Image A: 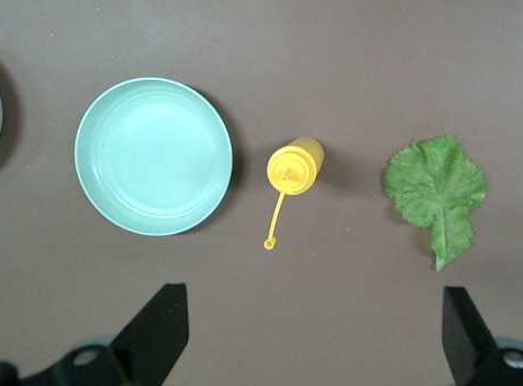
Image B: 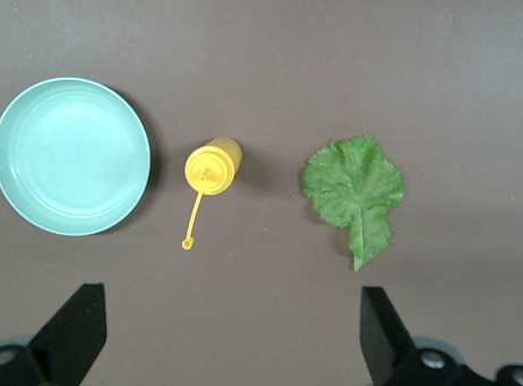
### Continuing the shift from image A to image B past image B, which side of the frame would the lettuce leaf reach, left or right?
left

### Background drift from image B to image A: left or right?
right

